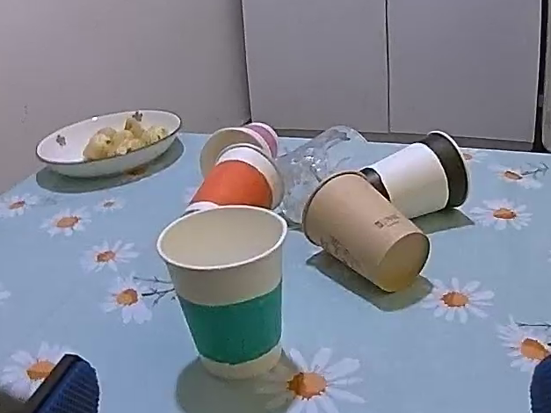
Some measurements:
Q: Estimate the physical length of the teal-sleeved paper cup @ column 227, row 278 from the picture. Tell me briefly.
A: 4 inches.
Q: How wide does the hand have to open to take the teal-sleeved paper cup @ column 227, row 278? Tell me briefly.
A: It's about 2 inches across.
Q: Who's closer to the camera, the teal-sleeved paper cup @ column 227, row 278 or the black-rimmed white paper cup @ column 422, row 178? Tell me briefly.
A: The teal-sleeved paper cup is closer to the camera.
